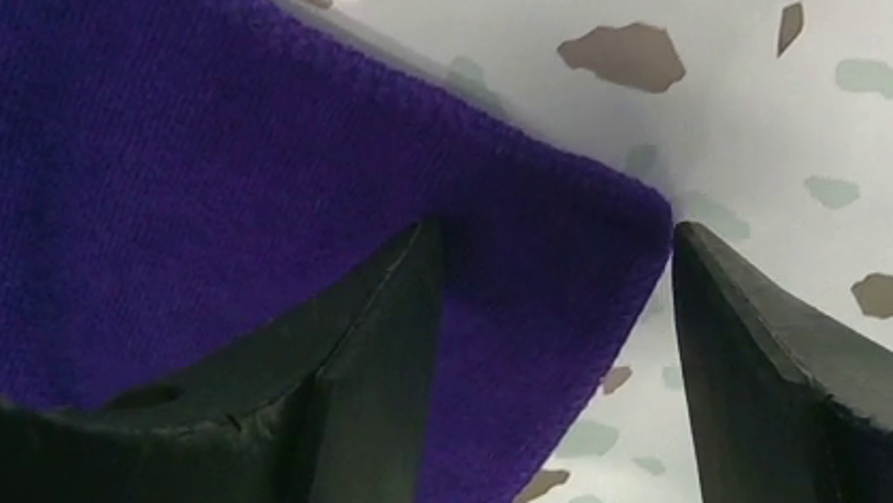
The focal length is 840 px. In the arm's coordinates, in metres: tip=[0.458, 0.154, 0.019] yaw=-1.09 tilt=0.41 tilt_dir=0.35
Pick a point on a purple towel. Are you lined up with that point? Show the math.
Purple towel: at (126, 160)
Spot straight below the gripper: (553, 229)
Offset right in the image ≈ -0.074 m
Offset up in the image ≈ 0.014 m
Image right, in the arm's axes = (cos(yaw), sin(yaw)) = (cos(-1.09), sin(-1.09)) = (0.462, -0.887)
Image up, in the arm's axes = (-sin(yaw), cos(yaw)) = (0.887, 0.462)
Move = offset right · image right + offset up · image up = -0.074 · (0.462, -0.887) + 0.014 · (0.887, 0.462) = (-0.022, 0.072) m
Goal = tip + move = (0.458, 0.154) + (-0.022, 0.072) = (0.436, 0.226) m
Length of the move = √((-0.022)² + 0.072²) = 0.075 m
Lined up (within 0.02 m)? 0.075 ≥ 0.02, so no
